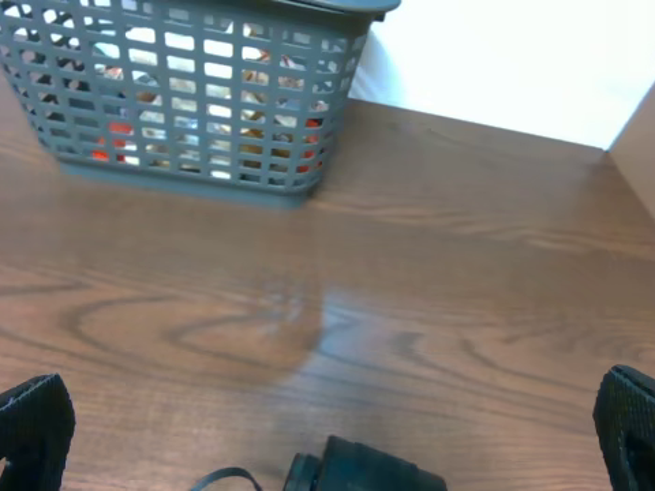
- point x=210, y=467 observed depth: 36 centimetres
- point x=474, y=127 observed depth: 86 centimetres
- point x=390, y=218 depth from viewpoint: 62 centimetres
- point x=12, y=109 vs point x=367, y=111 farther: point x=367, y=111
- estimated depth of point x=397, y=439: 40 centimetres
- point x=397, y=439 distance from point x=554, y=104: 73 centimetres
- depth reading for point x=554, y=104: 83 centimetres
